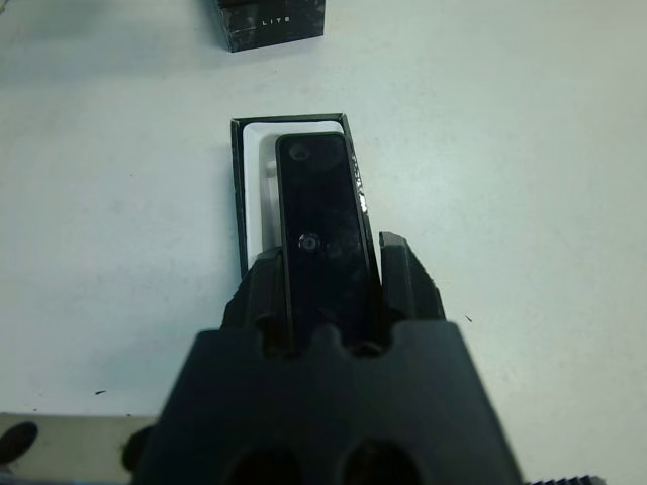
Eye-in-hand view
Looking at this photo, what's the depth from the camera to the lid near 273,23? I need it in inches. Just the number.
6.0
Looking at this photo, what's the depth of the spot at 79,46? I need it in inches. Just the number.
6.0
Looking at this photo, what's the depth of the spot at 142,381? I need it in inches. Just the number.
4.5
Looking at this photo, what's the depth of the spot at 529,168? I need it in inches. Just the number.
6.1
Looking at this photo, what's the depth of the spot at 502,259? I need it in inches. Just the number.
5.5
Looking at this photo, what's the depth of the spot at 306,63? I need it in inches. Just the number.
6.3
